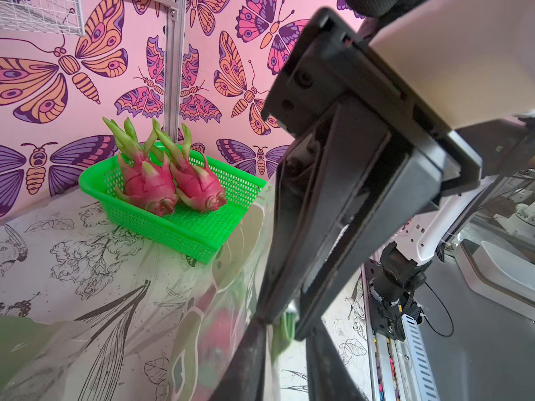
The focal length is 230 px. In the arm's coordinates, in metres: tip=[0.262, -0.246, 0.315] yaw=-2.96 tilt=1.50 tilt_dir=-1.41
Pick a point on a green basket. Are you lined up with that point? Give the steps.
Green basket: at (181, 234)
Going straight down, the gripper lands at: (288, 323)
Error right in the image ≈ -0.136 m
Error up in the image ≈ 0.250 m
Image right, in the arm's axes = (cos(yaw), sin(yaw)) = (cos(-2.96), sin(-2.96)) = (-0.984, -0.181)
Image up, in the arm's axes = (-sin(yaw), cos(yaw)) = (0.181, -0.984)
Move = error right × image right + error up × image up = -0.136 × (-0.984, -0.181) + 0.250 × (0.181, -0.984) = (0.179, -0.221) m
Goal = tip + move = (0.262, -0.246) + (0.179, -0.221) = (0.441, -0.467) m
Length of the move = √(0.179² + (-0.221)²) = 0.284 m
Lined up (within 0.02 m)? 0.284 ≥ 0.02, so no
